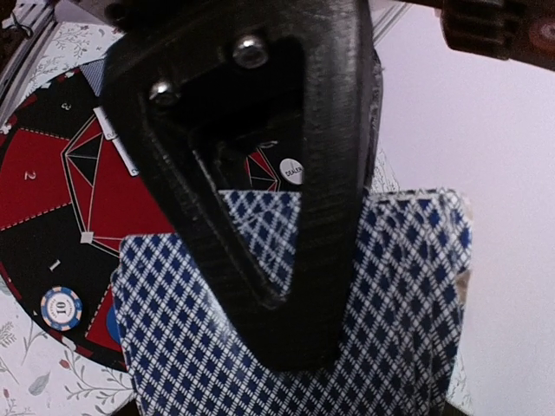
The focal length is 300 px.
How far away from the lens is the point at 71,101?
1.030 ft

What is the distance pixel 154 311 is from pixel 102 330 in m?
0.23

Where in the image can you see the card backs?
[390,328]

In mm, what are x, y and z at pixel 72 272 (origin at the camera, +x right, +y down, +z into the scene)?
(-199, 64, 232)

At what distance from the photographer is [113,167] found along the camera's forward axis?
307mm

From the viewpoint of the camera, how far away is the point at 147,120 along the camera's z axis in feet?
0.19

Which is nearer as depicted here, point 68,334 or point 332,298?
point 332,298

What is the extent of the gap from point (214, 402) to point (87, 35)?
0.58 metres

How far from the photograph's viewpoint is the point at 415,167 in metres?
0.58

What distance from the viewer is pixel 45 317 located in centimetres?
18.9

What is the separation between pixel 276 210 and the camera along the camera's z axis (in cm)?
6.2

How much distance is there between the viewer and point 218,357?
6.2cm

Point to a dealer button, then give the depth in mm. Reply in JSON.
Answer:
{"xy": [292, 171], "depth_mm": 449}

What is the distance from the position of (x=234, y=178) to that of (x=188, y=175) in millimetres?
28

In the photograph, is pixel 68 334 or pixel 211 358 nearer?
pixel 211 358

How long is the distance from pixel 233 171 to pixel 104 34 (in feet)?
1.74

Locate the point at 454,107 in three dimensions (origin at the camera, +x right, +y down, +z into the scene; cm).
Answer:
(35.0, -19.7, 49.4)

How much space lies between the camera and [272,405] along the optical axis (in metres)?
0.06

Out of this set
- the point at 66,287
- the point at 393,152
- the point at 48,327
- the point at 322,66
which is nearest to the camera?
the point at 322,66
